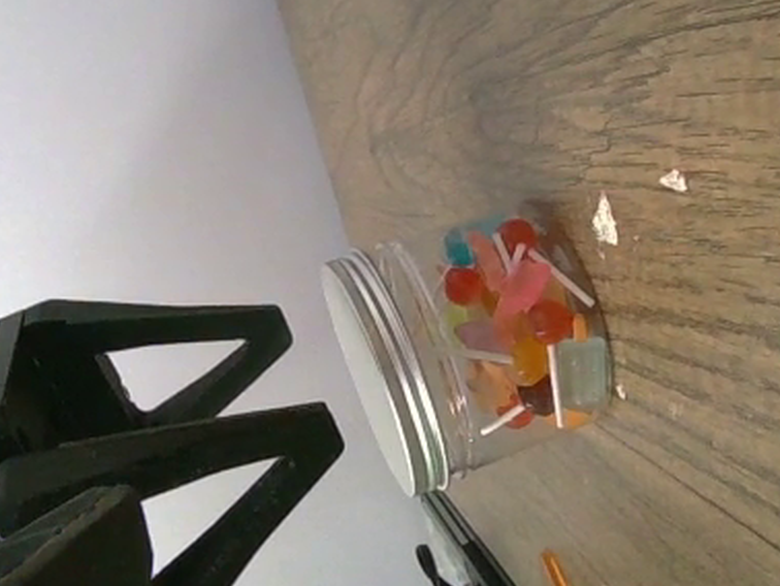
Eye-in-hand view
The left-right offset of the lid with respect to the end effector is 26 mm left.
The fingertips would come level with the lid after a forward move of 133 mm.
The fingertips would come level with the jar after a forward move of 139 mm.
